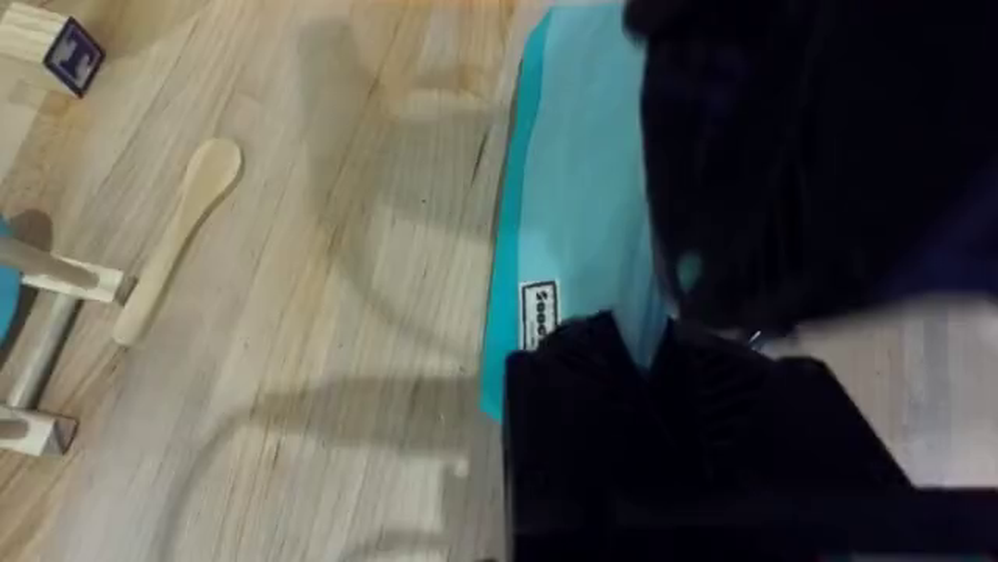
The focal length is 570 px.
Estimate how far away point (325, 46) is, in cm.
31.4
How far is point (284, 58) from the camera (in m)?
0.311
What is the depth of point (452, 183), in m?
0.295
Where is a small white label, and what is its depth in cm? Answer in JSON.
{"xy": [538, 294], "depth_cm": 23.4}
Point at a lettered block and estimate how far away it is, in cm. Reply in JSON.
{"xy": [53, 53], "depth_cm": 27.7}
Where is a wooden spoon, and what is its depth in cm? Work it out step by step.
Pixel: (215, 161)
Edge pixels: (126, 343), (228, 141)
Size in pixels = √((228 − 126)² + (343 − 141)²) = 226 px
Physical size ≈ 11.0 cm
Depth = focal length × physical size / size in pixels = 570 × 11.0 / 226 = 27.7 cm
